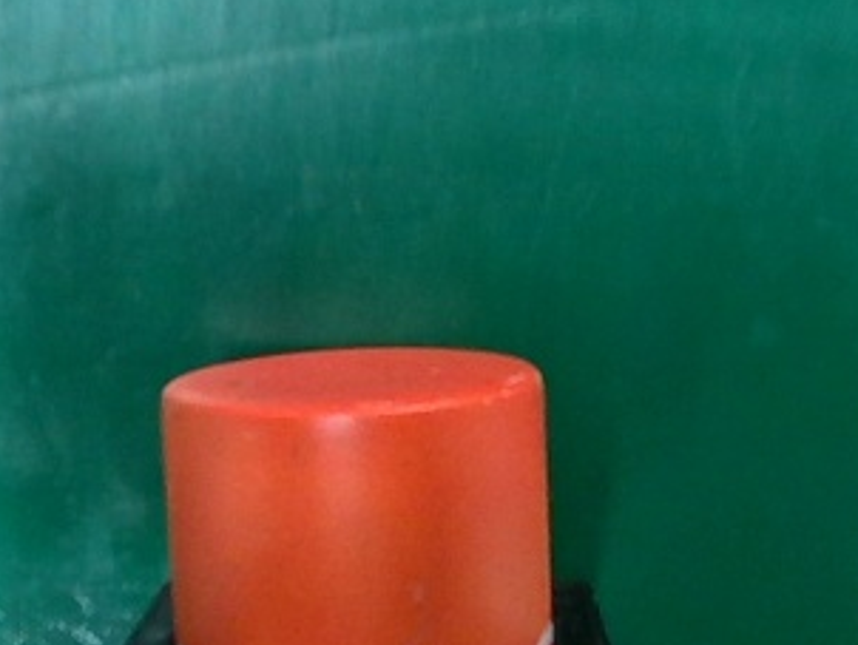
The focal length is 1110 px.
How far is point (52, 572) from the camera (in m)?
0.15
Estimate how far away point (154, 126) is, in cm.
14.9
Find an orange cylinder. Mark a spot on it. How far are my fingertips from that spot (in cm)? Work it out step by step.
Where the fingertips would meet: pixel (380, 638), depth ≈ 16.4 cm
Orange cylinder: pixel (362, 487), depth ≈ 11.6 cm
Forward = object depth - fingertip depth = 11.6 - 16.4 = -4.8 cm
Right of the fingertips ≈ 0.1 cm
Down from the fingertips ≈ -3.4 cm
Total distance = sqrt(forward^2 + right^2 + down^2) = sqrt((-4.8)^2 + 0.1^2 + (-3.4)^2) = 5.9 cm
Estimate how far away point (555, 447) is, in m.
0.16
